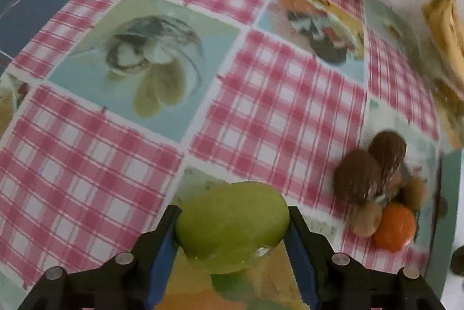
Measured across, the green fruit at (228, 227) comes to two inches.
